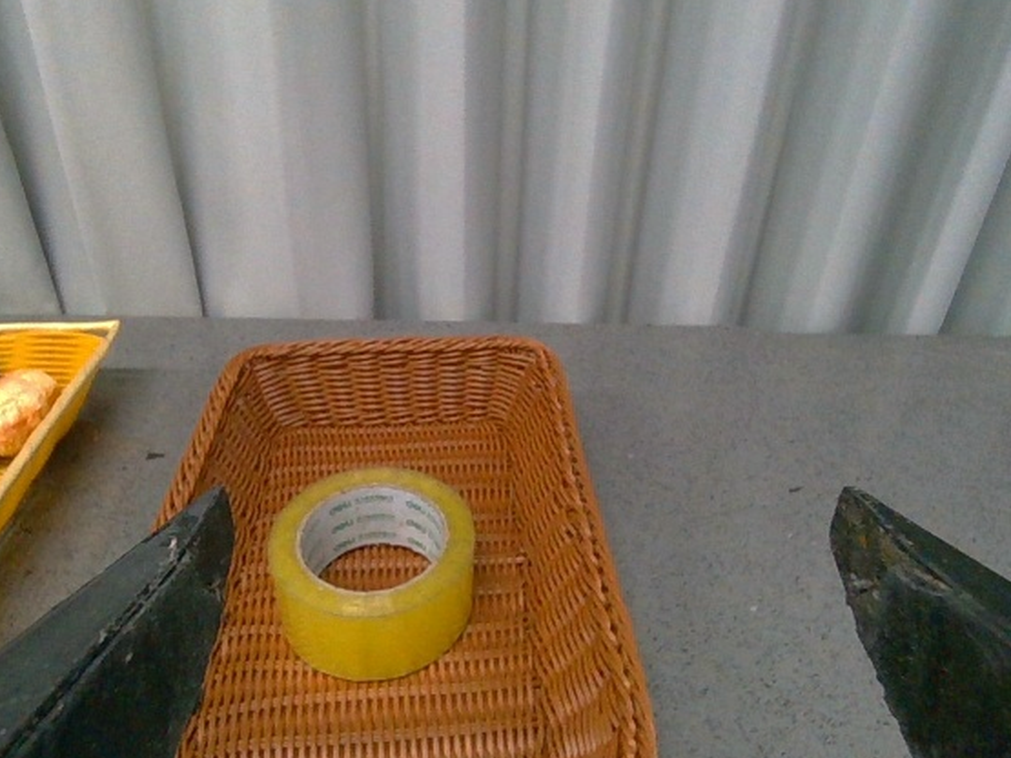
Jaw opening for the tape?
4 inches.
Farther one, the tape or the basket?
The basket.
